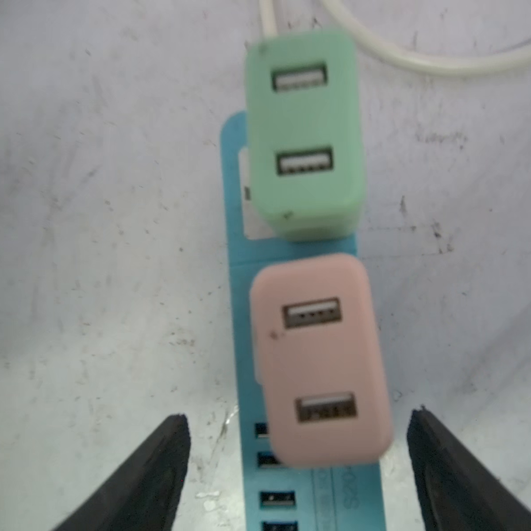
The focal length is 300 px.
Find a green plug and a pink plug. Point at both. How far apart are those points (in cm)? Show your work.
Green plug: at (304, 133), depth ≈ 6.5 cm
Pink plug: at (318, 359), depth ≈ 6.2 cm
Gap in the image plane ≈ 4.5 cm
Depth gap = 6.5 - 6.2 = 0.3 cm
Distance = √(gap in the image plane² + depth gap²) = √(4.5² + 0.3²) = 4.5 cm
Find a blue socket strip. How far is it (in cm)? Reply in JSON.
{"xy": [355, 501], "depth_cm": 10.1}
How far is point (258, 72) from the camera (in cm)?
6.7
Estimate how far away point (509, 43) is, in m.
0.134
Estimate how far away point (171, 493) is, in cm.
8.8
